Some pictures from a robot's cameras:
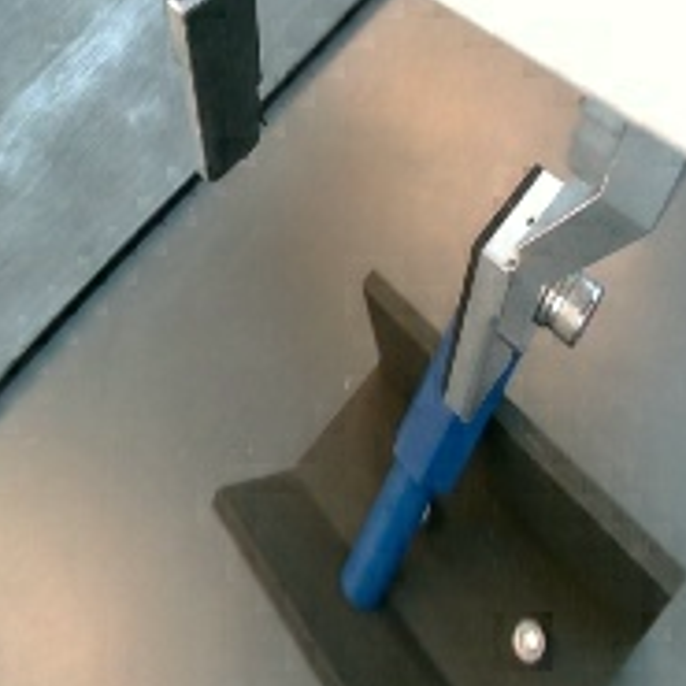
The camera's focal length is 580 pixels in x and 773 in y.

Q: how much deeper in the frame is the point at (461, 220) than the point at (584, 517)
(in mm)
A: 108
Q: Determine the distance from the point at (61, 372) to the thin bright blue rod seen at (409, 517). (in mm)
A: 205
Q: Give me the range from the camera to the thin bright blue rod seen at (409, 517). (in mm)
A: 184
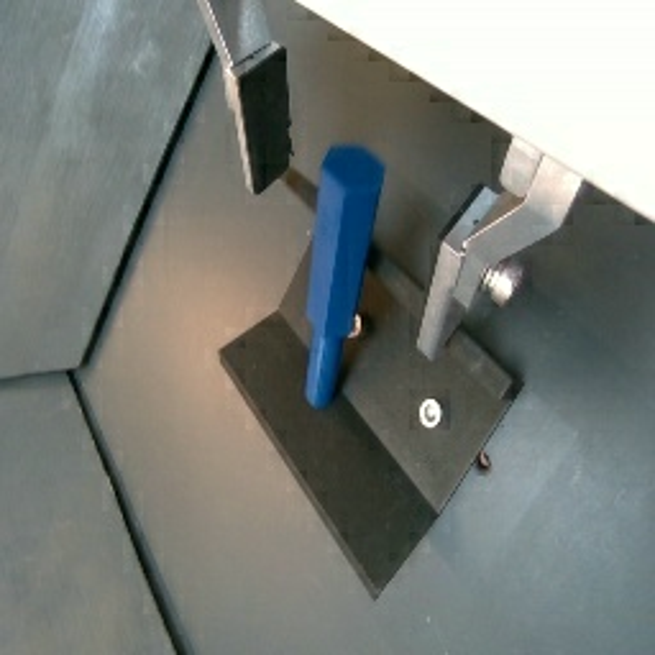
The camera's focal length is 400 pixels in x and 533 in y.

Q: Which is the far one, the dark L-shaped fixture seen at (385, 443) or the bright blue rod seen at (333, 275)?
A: dark L-shaped fixture
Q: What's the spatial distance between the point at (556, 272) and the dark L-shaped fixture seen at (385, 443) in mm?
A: 95
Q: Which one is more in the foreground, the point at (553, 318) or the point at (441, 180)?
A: point at (553, 318)
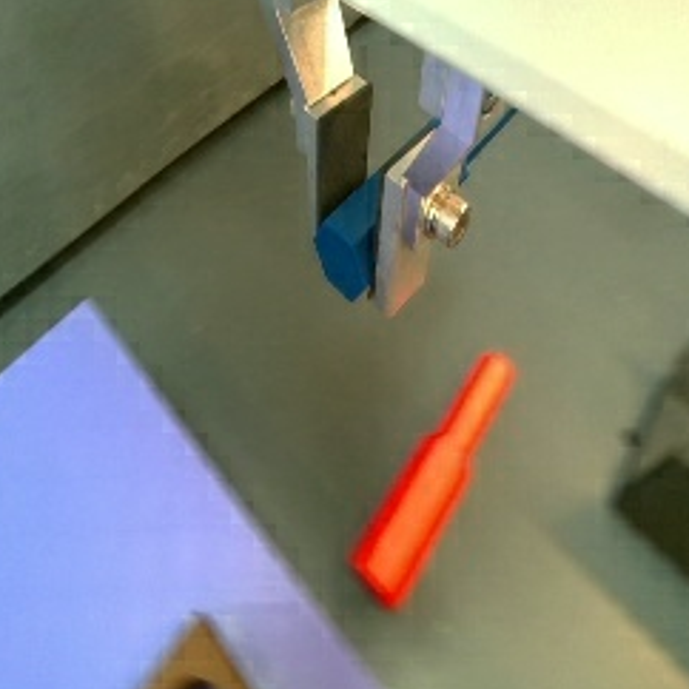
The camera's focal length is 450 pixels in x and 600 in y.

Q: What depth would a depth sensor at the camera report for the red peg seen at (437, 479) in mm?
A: 183
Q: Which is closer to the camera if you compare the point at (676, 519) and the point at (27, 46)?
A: point at (676, 519)
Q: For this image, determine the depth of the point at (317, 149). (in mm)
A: 135
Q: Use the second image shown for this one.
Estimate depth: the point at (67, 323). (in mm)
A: 332
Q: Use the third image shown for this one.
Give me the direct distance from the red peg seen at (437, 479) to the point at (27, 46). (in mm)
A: 256
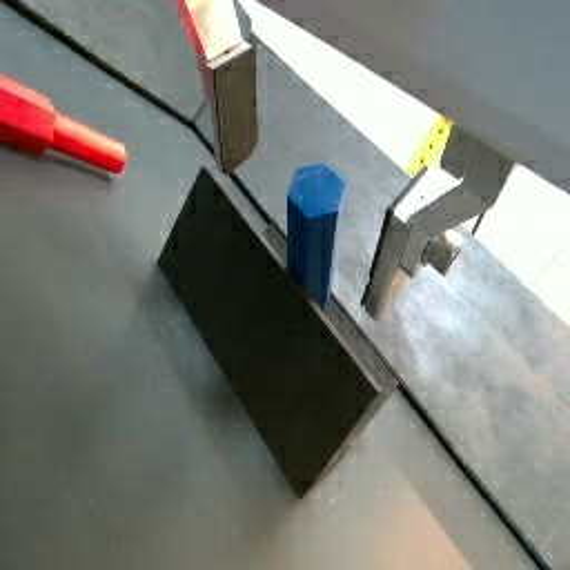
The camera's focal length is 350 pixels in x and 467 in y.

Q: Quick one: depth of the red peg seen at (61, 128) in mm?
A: 183
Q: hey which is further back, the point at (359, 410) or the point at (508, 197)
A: point at (508, 197)
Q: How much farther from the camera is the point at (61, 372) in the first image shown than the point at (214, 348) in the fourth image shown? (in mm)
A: 125
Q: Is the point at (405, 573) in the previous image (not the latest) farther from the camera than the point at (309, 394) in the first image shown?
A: no
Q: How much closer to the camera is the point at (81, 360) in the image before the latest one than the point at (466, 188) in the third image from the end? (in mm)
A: 31
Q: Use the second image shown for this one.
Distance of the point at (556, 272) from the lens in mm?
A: 168
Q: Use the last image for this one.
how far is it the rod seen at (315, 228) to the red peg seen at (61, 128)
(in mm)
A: 147
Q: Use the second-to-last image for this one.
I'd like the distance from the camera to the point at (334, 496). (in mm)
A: 198
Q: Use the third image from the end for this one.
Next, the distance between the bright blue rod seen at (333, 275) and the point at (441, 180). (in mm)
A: 85
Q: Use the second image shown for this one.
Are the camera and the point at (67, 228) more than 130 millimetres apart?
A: yes
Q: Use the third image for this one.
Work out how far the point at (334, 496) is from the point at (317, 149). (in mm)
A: 114
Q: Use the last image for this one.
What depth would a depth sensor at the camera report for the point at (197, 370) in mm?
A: 155
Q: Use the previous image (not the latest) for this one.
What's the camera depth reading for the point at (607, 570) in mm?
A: 192
